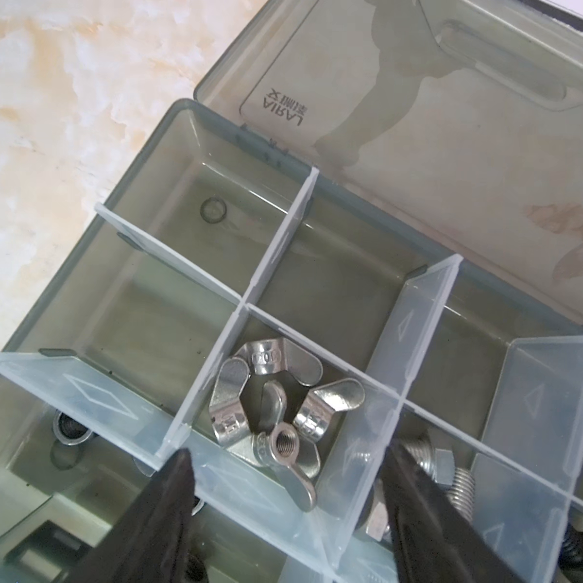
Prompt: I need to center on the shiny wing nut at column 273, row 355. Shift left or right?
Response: left

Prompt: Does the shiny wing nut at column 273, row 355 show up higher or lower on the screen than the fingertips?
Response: higher

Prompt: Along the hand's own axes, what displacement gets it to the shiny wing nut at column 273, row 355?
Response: 1.1cm to the left / 2.4cm down / 8.1cm forward

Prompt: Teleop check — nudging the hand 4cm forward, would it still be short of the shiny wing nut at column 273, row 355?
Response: yes

